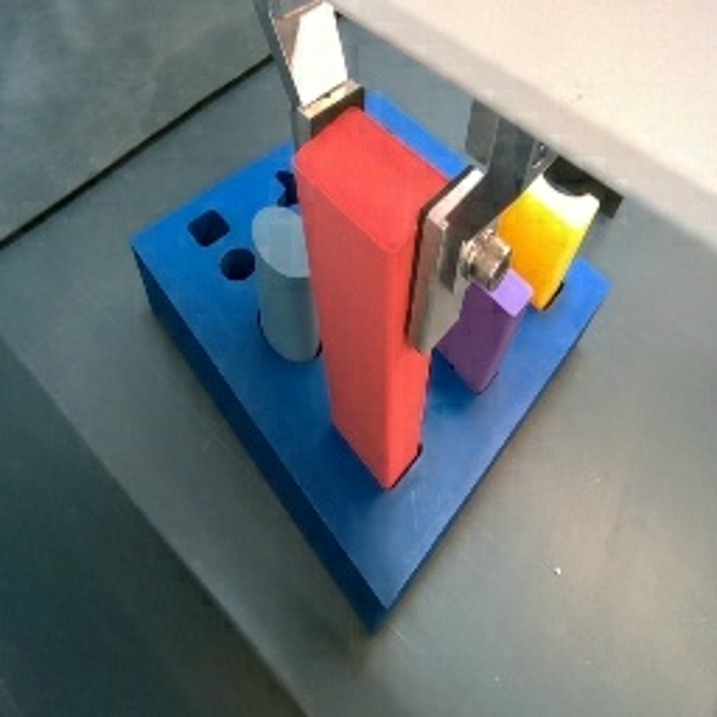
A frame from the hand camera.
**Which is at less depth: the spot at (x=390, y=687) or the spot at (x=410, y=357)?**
The spot at (x=410, y=357)

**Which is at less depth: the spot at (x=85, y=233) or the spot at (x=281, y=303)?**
The spot at (x=281, y=303)

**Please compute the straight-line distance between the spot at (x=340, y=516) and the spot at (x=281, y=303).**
8.4 centimetres

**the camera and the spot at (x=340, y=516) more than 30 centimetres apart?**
Nope

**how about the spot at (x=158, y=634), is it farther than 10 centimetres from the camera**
Yep

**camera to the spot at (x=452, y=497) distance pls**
21.9 centimetres

